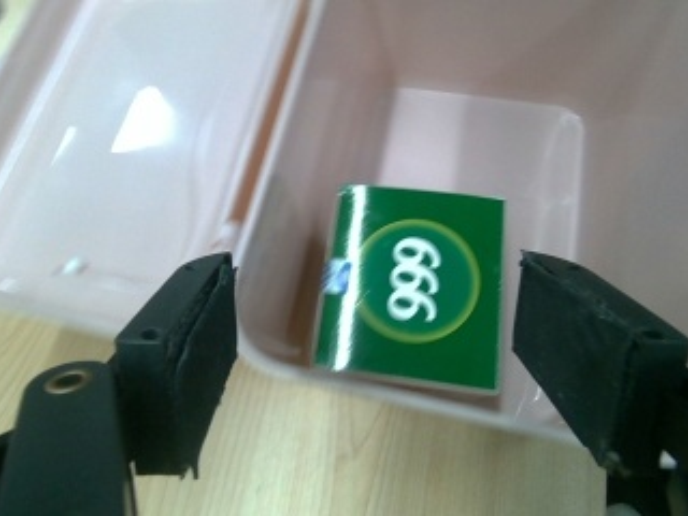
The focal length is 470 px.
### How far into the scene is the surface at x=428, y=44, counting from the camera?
roughly 347 millimetres

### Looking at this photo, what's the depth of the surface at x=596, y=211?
roughly 326 millimetres

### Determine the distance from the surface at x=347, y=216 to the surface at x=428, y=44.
roughly 183 millimetres

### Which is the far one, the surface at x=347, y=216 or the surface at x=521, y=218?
the surface at x=521, y=218

